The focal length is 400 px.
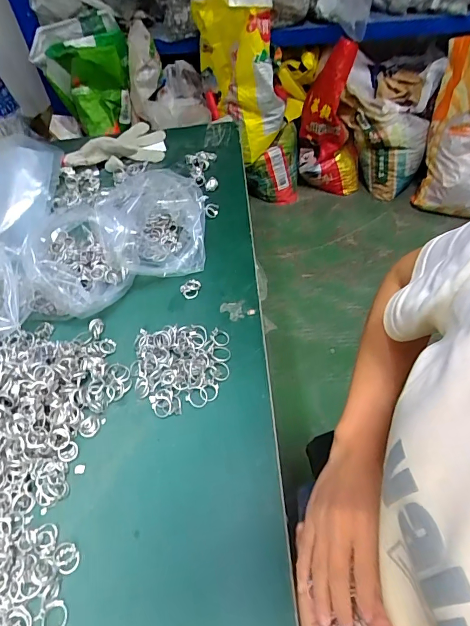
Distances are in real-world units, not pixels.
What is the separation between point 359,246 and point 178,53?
41.46 inches

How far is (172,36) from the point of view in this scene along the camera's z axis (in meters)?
1.536

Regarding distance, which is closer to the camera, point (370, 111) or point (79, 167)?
point (79, 167)

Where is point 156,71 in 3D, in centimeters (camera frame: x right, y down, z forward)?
(-28.8, -88.6, 145.6)

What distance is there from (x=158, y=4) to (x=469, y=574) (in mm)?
1989

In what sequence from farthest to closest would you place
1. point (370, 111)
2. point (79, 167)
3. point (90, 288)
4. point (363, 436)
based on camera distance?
1. point (370, 111)
2. point (79, 167)
3. point (90, 288)
4. point (363, 436)

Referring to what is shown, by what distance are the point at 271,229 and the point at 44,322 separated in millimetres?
1261

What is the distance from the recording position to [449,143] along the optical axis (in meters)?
1.514

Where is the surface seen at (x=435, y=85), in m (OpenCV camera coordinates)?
(0.848, -0.965, 1.683)

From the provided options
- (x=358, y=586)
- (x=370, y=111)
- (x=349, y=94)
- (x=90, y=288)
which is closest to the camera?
(x=358, y=586)

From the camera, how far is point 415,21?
56.89 inches

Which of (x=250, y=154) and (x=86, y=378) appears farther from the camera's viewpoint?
(x=250, y=154)

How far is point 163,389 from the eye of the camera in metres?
0.451

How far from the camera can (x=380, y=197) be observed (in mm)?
1777

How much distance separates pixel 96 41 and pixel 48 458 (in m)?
1.512

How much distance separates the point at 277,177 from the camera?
5.625ft

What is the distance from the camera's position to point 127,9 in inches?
61.22

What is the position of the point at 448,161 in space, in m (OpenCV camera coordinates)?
(0.819, -0.583, 1.522)

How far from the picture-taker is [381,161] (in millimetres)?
1664

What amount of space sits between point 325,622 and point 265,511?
0.316 ft

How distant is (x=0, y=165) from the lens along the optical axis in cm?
65.9

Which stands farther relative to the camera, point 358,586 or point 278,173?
point 278,173

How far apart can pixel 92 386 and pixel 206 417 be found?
0.139 meters
